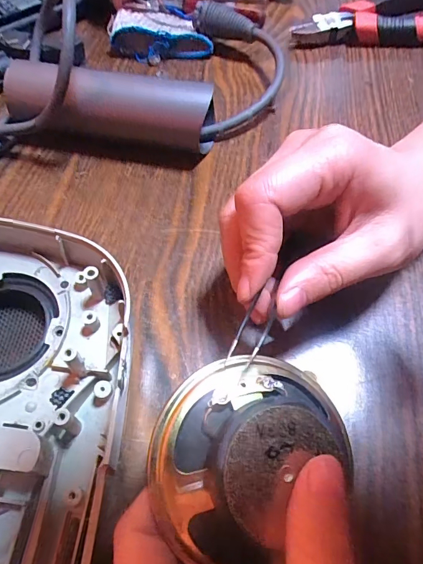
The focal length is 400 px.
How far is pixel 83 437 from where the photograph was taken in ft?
0.515

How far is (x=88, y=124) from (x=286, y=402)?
0.673 feet

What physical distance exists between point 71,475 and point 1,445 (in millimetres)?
29

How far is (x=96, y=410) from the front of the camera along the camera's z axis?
0.161m

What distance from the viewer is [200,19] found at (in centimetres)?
30.7

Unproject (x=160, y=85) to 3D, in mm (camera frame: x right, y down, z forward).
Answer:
(-30, -115, 237)

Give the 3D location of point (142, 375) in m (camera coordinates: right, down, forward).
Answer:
(-0.032, 0.043, 0.182)

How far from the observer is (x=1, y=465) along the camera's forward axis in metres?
0.133

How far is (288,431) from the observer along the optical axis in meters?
0.123

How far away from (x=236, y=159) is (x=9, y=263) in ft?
0.489

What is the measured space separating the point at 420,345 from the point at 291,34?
0.257m

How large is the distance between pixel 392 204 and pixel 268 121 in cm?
14.3

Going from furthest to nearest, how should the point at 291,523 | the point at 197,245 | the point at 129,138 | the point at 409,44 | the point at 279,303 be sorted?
the point at 409,44, the point at 129,138, the point at 197,245, the point at 279,303, the point at 291,523

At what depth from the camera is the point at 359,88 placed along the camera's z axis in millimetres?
296

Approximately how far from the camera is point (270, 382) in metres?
0.142

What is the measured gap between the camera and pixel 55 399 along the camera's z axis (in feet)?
0.506

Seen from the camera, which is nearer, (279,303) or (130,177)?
(279,303)

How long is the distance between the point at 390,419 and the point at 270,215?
0.347 ft

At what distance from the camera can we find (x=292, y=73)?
1.011 ft

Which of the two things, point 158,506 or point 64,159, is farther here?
point 64,159

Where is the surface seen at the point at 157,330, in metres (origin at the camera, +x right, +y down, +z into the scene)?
(-0.026, 0.024, 0.195)

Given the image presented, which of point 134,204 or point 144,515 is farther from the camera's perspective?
point 134,204

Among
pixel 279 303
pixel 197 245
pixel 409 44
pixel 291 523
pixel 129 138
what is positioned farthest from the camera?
pixel 409 44
